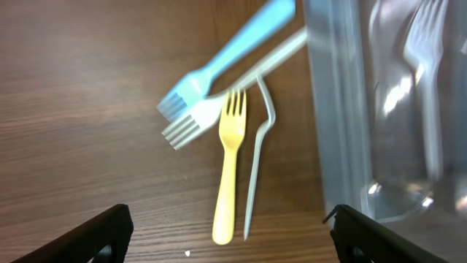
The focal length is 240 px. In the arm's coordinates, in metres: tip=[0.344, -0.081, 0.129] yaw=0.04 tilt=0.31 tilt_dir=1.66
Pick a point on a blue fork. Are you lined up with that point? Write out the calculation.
Blue fork: at (190, 90)
Spot straight below the gripper: (233, 145)
Offset right in the picture ≈ -0.043 m
Offset up in the picture ≈ 0.053 m
Picture right, in the arm's axes = (cos(yaw), sin(yaw)) = (cos(0.04), sin(0.04)) = (0.999, 0.040)
Picture up, in the arm's axes = (-sin(yaw), cos(yaw)) = (-0.040, 0.999)
Move = offset right × picture right + offset up × picture up = -0.043 × (0.999, 0.040) + 0.053 × (-0.040, 0.999) = (-0.045, 0.051) m
Goal = tip + move = (0.344, -0.081) + (-0.045, 0.051) = (0.299, -0.030) m
Length of the move = √((-0.045)² + 0.051²) = 0.068 m
Lined up (within 0.02 m)? 0.068 ≥ 0.02, so no
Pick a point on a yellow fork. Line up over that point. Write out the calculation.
Yellow fork: at (232, 123)
Spot straight below the gripper: (233, 145)
Offset right in the picture ≈ -0.002 m
Offset up in the picture ≈ 0.021 m
Picture right, in the arm's axes = (cos(yaw), sin(yaw)) = (cos(0.04), sin(0.04)) = (0.999, 0.040)
Picture up, in the arm's axes = (-sin(yaw), cos(yaw)) = (-0.040, 0.999)
Move = offset right × picture right + offset up × picture up = -0.002 × (0.999, 0.040) + 0.021 × (-0.040, 0.999) = (-0.003, 0.021) m
Goal = tip + move = (0.344, -0.081) + (-0.003, 0.021) = (0.341, -0.060) m
Length of the move = √((-0.003)² + 0.021²) = 0.021 m
Lined up already (within 0.02 m)? 0.021 ≥ 0.02, so no
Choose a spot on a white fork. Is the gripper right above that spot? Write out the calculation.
White fork: at (198, 119)
Spot straight below the gripper: (233, 145)
Offset right in the picture ≈ -0.035 m
Offset up in the picture ≈ 0.024 m
Picture right, in the arm's axes = (cos(yaw), sin(yaw)) = (cos(0.04), sin(0.04)) = (0.999, 0.040)
Picture up, in the arm's axes = (-sin(yaw), cos(yaw)) = (-0.040, 0.999)
Move = offset right × picture right + offset up × picture up = -0.035 × (0.999, 0.040) + 0.024 × (-0.040, 0.999) = (-0.036, 0.023) m
Goal = tip + move = (0.344, -0.081) + (-0.036, 0.023) = (0.308, -0.058) m
Length of the move = √((-0.036)² + 0.023²) = 0.043 m
Lined up (within 0.02 m)? 0.043 ≥ 0.02, so no
